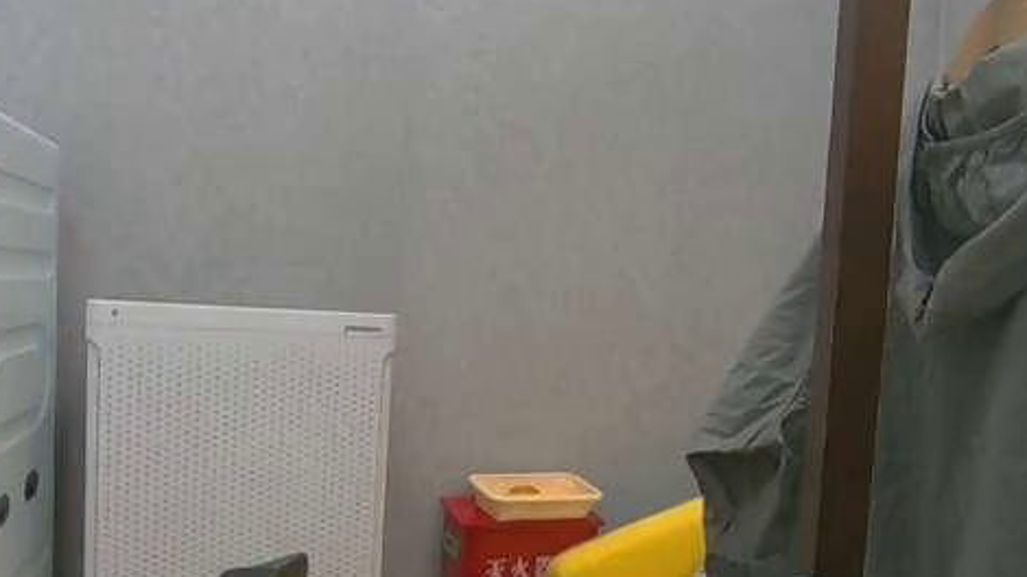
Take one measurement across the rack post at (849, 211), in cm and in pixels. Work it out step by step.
Real size ~ 4.6 cm
Edges: (823, 210), (893, 215)
Size in the image = sqrt((893 - 823)**2 + (215 - 210)**2) = 70 px
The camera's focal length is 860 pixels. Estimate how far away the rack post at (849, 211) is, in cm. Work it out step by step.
Distance from the camera = focal length * real size / size in the image = 860 * 4.6 / 70 = 56.5 cm
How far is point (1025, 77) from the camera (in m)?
0.51
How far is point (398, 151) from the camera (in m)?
2.02
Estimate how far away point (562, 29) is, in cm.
210.8
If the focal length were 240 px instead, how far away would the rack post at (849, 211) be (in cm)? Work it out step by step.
Distance from the camera = focal length * real size / size in the image = 240 * 4.6 / 70 = 15.8 cm
